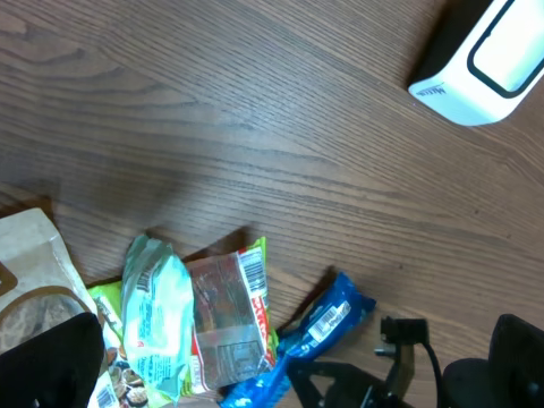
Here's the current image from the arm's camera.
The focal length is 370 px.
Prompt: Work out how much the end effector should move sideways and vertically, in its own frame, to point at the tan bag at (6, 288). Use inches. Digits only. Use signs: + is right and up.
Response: (-8.5, -4.2)

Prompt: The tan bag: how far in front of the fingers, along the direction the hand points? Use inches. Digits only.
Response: 5.9

